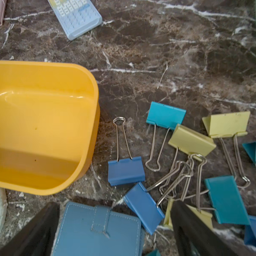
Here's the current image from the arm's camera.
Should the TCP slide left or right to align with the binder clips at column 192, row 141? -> Easy: right.
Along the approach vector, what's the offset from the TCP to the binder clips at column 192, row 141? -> The binder clips at column 192, row 141: 10.5 centimetres.
